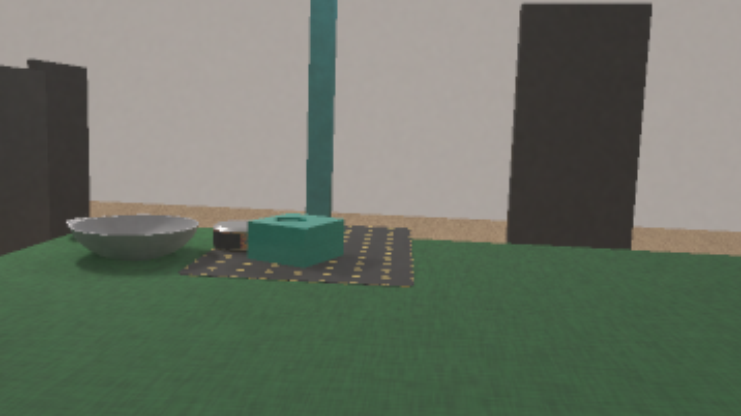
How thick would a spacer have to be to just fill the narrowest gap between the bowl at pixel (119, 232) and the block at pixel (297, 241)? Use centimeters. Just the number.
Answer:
7.3
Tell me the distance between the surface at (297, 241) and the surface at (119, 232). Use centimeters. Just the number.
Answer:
29.5
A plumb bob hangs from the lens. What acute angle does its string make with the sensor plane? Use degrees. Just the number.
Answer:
8
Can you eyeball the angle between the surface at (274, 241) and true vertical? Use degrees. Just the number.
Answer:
0
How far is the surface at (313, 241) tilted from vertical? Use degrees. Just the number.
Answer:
0
